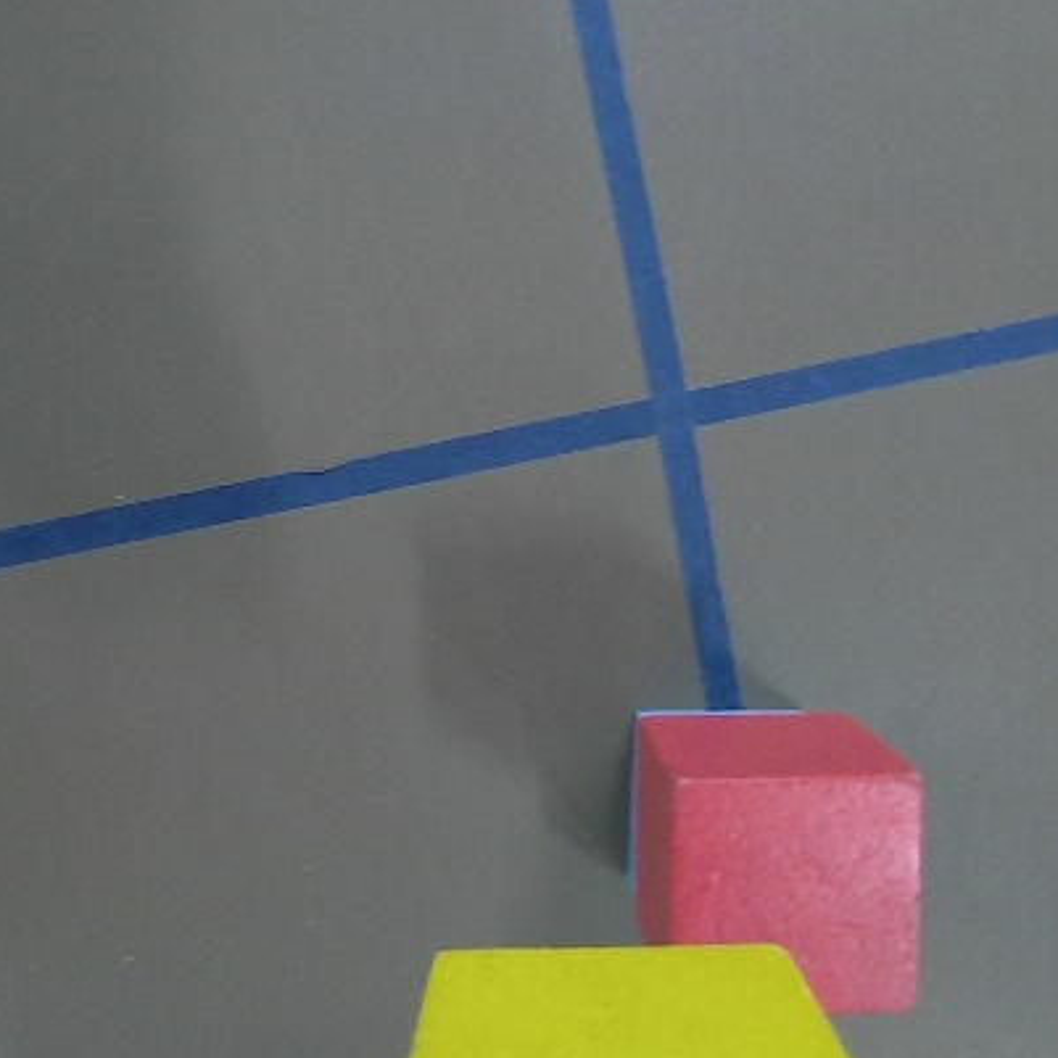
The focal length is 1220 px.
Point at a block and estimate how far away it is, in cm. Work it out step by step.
Pixel: (684, 1035)
Endpoints: (415, 1036), (835, 1036)
Span in pixels = 835 - 415 = 420 px
Real span ≈ 5.2 cm
Depth = focal length × real span / span in pixels = 1220 × 5.2 / 420 = 15.1 cm
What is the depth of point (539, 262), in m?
0.328
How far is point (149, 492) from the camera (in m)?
0.326
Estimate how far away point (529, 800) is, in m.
0.342
